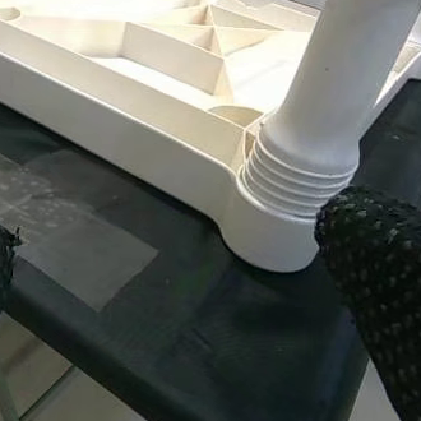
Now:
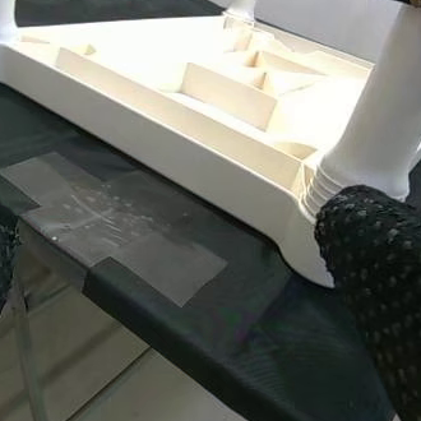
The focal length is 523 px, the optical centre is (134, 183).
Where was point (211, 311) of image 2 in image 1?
[134, 314]
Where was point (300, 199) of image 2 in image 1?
[238, 173]
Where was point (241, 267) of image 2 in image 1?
[174, 255]
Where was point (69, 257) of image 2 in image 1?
out of view
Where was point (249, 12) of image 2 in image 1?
out of view
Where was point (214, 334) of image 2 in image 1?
[137, 342]
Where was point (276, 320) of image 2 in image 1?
[210, 318]
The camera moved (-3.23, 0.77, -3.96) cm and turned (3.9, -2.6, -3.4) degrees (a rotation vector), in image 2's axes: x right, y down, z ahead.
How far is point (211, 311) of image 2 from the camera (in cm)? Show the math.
In image 1: (134, 314)
Lens distortion: small
Corrected for the turn = (134, 314) rotated by (-3.9, 2.6, 3.4) degrees = (149, 353)
Disparity in x = 149 - 211 = -62 px
Pixels from centre = 149 - 134 = 15 px
Depth = (focal length * move right - pixels from centre * move ahead) / disparity = (523 * (-3.23) - 15 * (-3.96)) / (-62) = (-1689.29 - (-59.4)) / (-62) = -1629.89 / (-62) = 26.3 cm
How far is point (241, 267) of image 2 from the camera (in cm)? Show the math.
In image 1: (174, 255)
Lens distortion: small
Corrected for the turn = (174, 255) rotated by (-3.9, 2.6, 3.4) degrees = (193, 295)
Disparity in x = 193 - 241 = -48 px
Pixels from centre = 193 - 134 = 59 px
Depth = (focal length * move right - pixels from centre * move ahead) / disparity = (523 * (-3.23) - 59 * (-3.96)) / (-48) = (-1689.29 - (-233.64)) / (-48) = -1455.65 / (-48) = 30.3 cm
